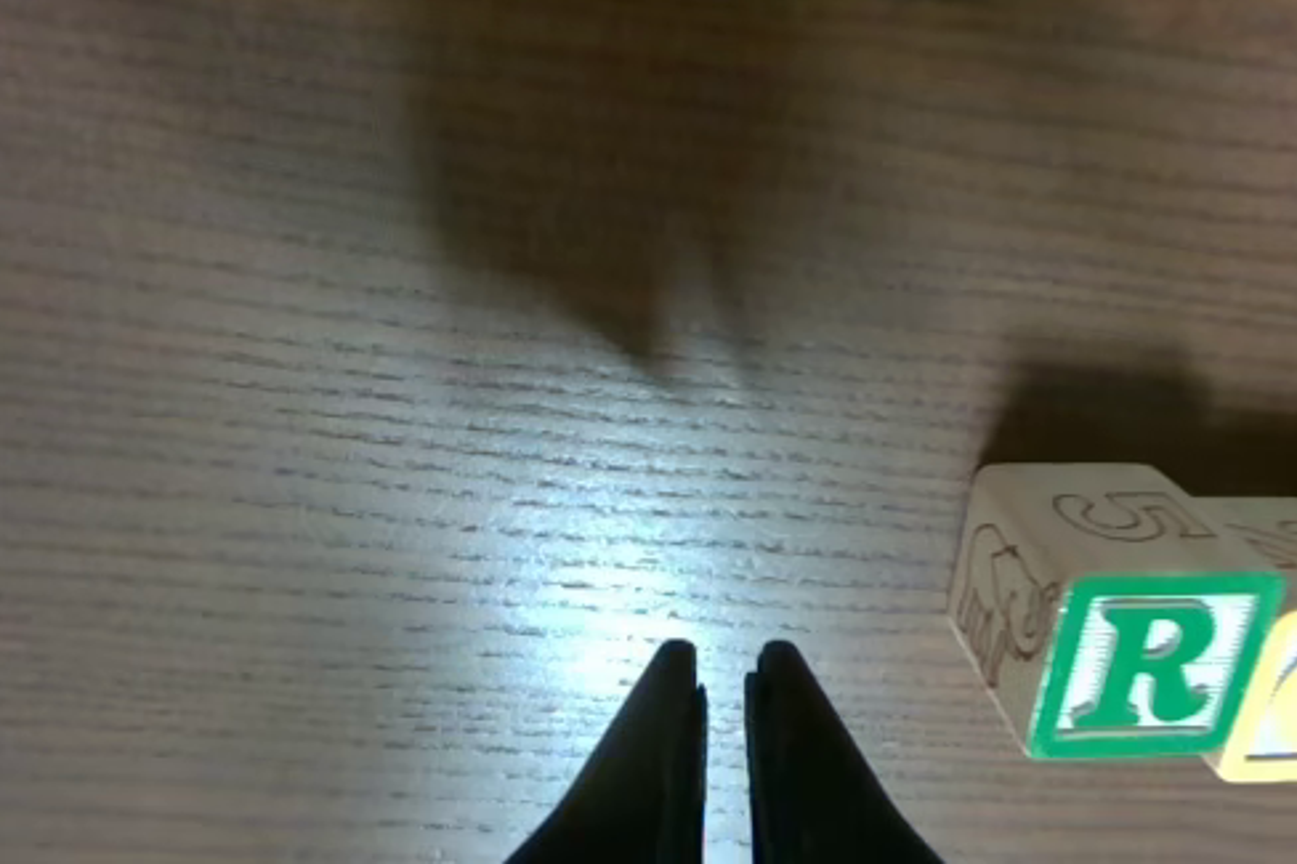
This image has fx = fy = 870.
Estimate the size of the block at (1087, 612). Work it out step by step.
Real size: about 4.4 cm
Opposite edges: (950, 612), (1274, 612)
Apparent size = 1274 - 950 = 324 px
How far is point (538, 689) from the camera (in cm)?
13.7
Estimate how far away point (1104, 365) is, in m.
0.128
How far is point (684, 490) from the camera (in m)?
0.127
